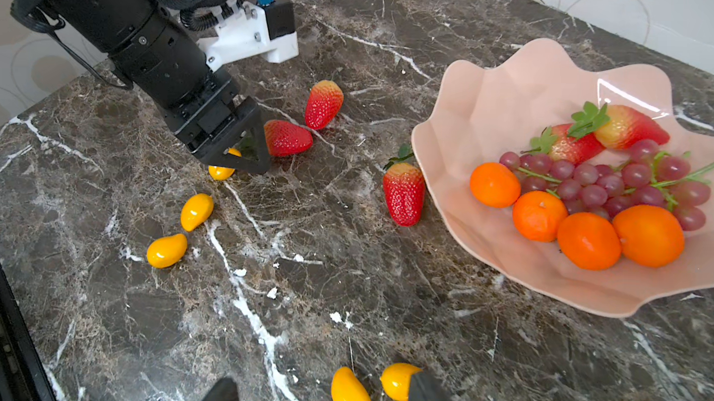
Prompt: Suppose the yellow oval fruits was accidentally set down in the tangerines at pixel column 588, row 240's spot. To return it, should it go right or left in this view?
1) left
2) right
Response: 1

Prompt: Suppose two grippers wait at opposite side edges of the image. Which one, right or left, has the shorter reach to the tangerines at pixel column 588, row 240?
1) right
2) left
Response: 1

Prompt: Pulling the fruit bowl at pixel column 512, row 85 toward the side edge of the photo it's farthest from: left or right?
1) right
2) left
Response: 2

